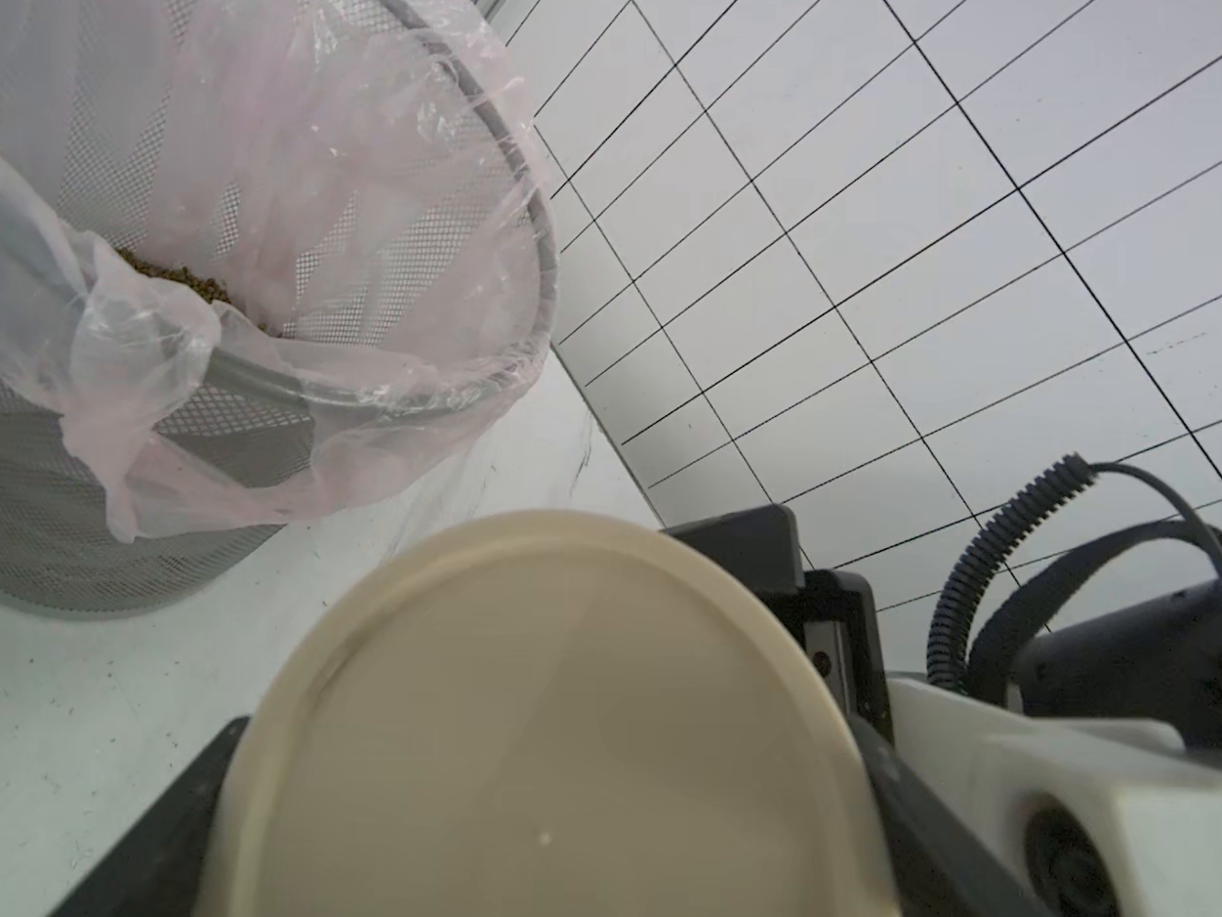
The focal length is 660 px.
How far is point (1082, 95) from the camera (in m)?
0.495
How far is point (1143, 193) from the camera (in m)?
0.490
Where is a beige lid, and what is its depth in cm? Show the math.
Pixel: (549, 760)
Opposite edges: (245, 734), (849, 734)
Apparent span = 849 - 245 = 604 px
True span ~ 7.6 cm
Distance = focal length * true span / apparent span = 660 * 7.6 / 604 = 8.3 cm
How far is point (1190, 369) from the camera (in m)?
0.497
